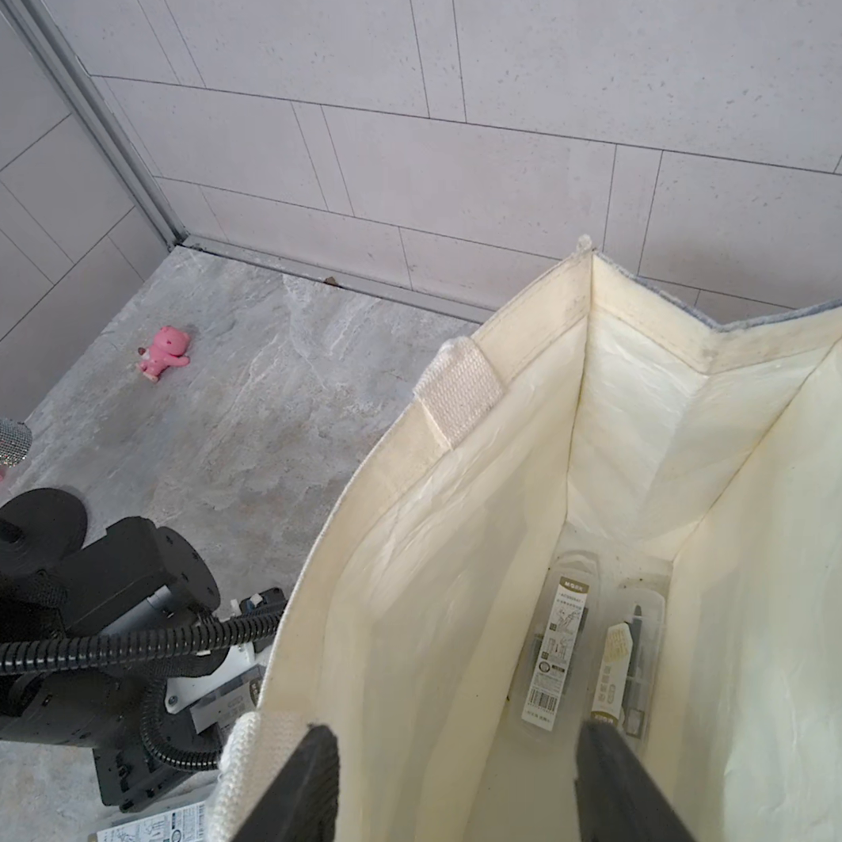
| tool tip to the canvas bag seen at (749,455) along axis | 23 centimeters |
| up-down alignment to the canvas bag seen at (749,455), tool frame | 7 centimeters down |
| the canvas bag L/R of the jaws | Right |
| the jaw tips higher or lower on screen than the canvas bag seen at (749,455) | Lower |
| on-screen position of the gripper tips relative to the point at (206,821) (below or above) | Above |
